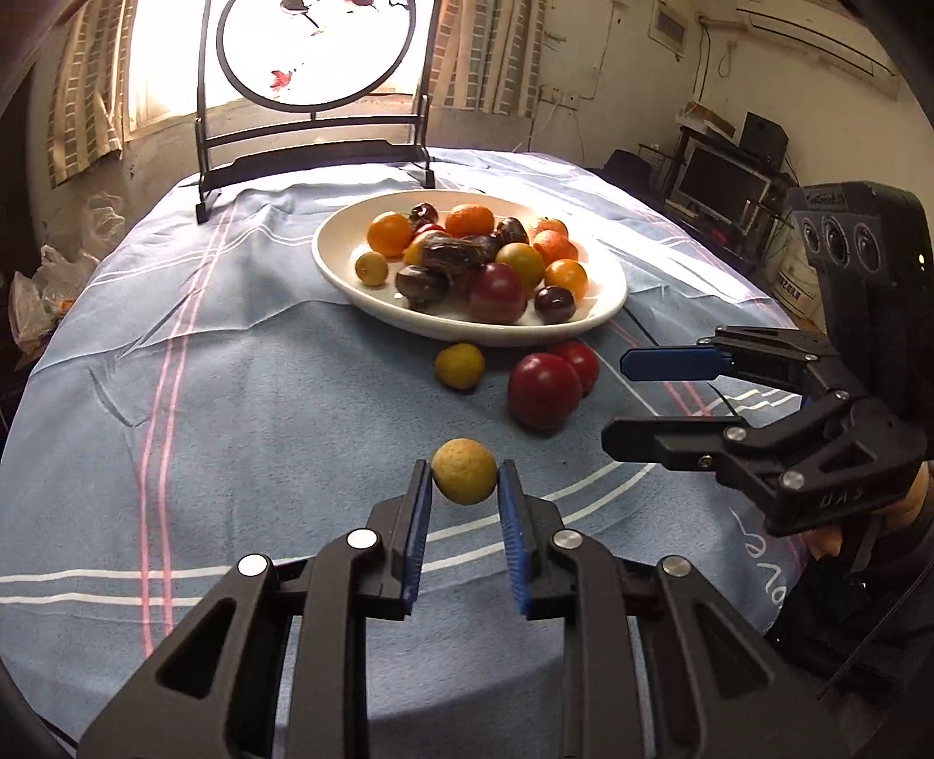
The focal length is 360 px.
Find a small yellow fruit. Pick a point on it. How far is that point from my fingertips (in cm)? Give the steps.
Where the fingertips would meet: pixel (463, 477), depth ≈ 13.1 cm
Small yellow fruit: pixel (462, 465), depth ≈ 11.7 cm
Ahead = object depth − fingertip depth = 11.7 − 13.1 = -1.4 cm
Right of the fingertips ≈ 0.0 cm
Down from the fingertips ≈ -0.8 cm
Total distance = √(ahead² + right² + down²) = √((-1.4)² + 0.0² + (-0.8)²) = 1.6 cm
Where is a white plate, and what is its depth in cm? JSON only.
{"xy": [338, 243], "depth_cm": 27.0}
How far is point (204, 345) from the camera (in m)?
0.198
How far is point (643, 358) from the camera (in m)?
0.170
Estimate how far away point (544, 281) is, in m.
0.262
